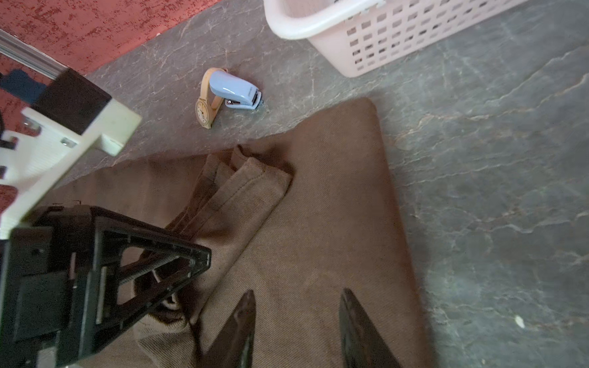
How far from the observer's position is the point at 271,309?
0.198 meters

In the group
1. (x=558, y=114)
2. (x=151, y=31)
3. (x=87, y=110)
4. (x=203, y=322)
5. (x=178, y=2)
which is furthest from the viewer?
(x=151, y=31)

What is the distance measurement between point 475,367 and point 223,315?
200 mm

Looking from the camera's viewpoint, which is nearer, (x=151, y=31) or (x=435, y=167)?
(x=435, y=167)

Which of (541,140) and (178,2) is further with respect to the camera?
(178,2)

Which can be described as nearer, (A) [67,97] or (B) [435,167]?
(A) [67,97]

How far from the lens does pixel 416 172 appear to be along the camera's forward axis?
18.9cm

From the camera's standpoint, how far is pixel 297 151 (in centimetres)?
22.8

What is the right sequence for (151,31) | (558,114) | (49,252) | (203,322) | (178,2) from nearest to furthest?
(49,252), (558,114), (203,322), (178,2), (151,31)

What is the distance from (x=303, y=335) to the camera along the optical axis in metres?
0.180

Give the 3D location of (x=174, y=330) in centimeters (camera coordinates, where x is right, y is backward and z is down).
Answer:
(-11.1, -21.2, 12.6)

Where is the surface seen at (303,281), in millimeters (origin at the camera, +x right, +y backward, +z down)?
(8, -191, 76)

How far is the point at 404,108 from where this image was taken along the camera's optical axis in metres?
0.207

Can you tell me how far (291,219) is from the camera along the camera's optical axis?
0.688ft

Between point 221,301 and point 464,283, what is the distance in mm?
206

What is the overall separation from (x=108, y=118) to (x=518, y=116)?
0.944 feet

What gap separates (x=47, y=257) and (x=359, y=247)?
182 mm

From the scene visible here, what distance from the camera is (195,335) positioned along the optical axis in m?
0.231

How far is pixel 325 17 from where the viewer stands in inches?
5.27

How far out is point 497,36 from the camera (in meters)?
0.189

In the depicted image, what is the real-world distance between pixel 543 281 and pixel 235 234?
8.79 inches

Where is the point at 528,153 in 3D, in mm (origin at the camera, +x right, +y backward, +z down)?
(168, -161, -21)

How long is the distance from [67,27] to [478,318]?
0.826 metres
